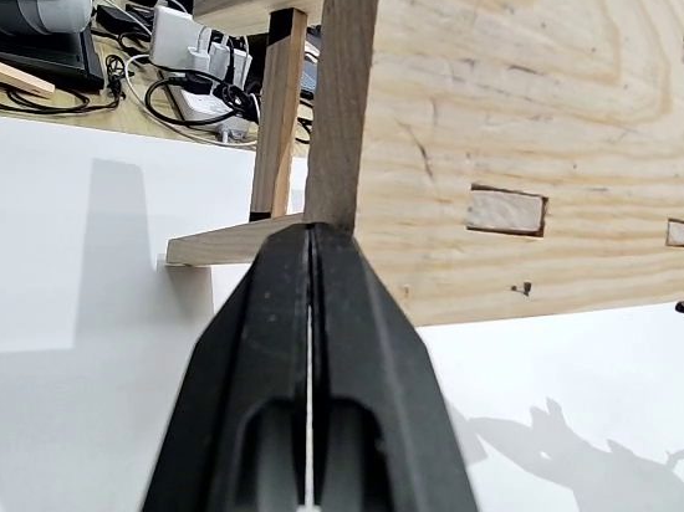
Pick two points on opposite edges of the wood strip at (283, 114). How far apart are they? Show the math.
True size ~ 1.8 cm
Endpoints: (261, 113), (296, 116)
Apparent size = sqrt((296 - 261)**2 + (116 - 113)**2) = 35 px
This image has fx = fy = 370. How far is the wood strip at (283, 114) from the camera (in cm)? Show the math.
Distance = focal length * true size / apparent size = 370 * 1.8 / 35 = 19.0 cm
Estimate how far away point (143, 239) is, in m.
0.296
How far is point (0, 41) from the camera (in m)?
0.419
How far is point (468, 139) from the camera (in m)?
0.108
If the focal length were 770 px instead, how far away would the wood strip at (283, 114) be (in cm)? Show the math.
Distance = focal length * true size / apparent size = 770 * 1.8 / 35 = 39.6 cm
